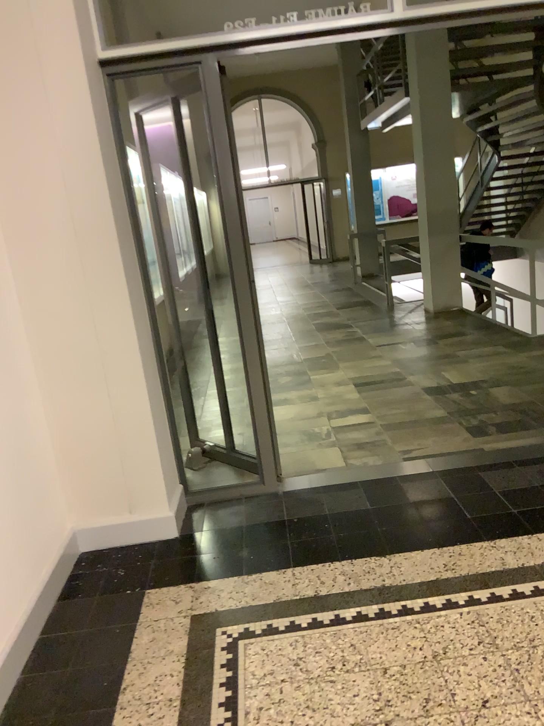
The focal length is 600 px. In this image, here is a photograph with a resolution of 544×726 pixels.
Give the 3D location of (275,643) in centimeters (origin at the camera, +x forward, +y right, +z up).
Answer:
(204, 1, -98)

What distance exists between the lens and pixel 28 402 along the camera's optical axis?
2477 millimetres

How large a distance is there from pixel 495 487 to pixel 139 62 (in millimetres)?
2541

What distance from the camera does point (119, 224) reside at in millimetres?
2551

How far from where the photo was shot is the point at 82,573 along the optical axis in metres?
2.62

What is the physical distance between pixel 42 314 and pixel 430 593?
6.30 ft

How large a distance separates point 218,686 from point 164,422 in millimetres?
1226

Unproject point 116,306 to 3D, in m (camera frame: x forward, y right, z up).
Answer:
(2.59, -0.67, 0.21)

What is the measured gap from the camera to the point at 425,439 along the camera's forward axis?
3.54 m

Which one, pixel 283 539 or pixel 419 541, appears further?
pixel 283 539

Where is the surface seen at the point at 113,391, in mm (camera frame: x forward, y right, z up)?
(2699, -707, -163)

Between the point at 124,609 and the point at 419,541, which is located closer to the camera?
the point at 124,609

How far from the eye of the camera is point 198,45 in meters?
2.62

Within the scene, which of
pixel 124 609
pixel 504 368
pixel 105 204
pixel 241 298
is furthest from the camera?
pixel 504 368

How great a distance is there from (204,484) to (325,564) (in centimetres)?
106

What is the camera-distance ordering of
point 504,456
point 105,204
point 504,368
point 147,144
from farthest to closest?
point 504,368, point 147,144, point 504,456, point 105,204

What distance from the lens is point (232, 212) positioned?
9.32ft

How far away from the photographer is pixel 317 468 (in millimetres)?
3363

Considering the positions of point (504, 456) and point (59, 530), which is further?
point (504, 456)

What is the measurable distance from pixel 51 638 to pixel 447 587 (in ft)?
4.81

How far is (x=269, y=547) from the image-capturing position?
2.63 meters

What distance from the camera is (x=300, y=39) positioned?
2609 mm

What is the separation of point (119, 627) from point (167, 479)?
0.72 metres
